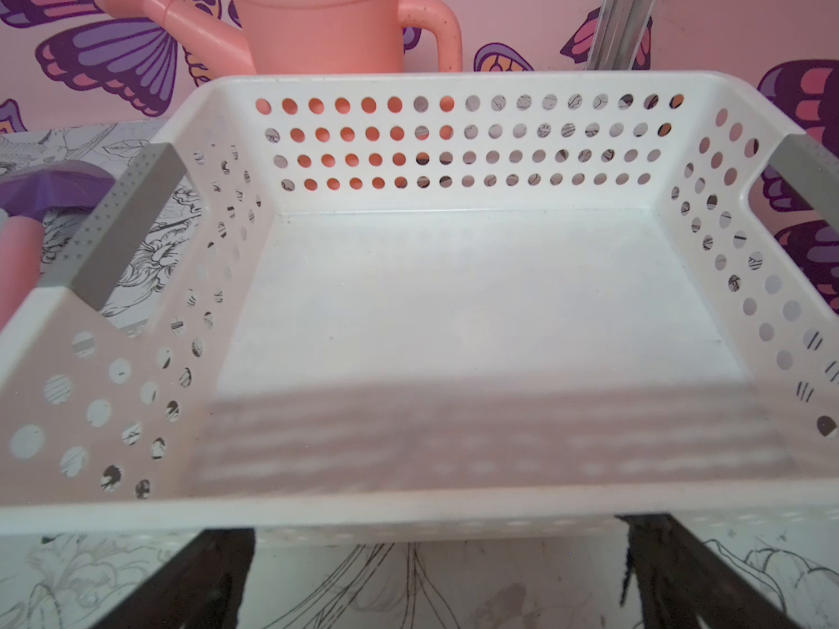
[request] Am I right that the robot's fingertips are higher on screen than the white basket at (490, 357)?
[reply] No
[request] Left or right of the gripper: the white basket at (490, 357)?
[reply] Right
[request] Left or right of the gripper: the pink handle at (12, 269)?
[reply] Left
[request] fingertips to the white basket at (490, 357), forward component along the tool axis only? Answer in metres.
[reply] 0.103 m
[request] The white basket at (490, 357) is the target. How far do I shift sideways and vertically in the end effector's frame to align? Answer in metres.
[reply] Right 0.024 m, down 0.022 m
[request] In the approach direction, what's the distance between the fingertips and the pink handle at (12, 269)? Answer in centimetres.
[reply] 12.7 cm
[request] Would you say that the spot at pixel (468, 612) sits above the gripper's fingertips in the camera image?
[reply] No
